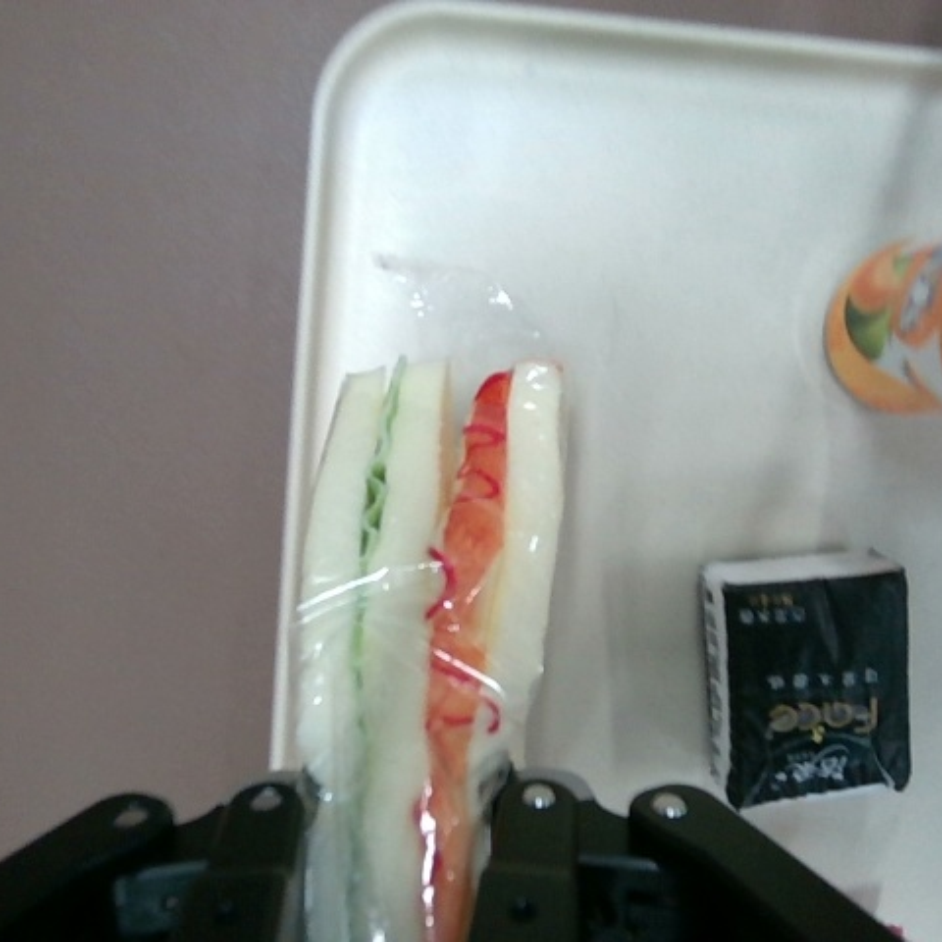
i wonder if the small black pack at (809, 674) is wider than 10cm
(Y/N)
N
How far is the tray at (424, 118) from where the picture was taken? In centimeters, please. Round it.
roughly 22cm
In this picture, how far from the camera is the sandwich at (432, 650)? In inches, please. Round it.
roughly 5in
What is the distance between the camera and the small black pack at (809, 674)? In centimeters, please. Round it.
roughly 21cm
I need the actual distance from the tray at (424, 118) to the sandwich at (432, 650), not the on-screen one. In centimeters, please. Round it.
roughly 16cm
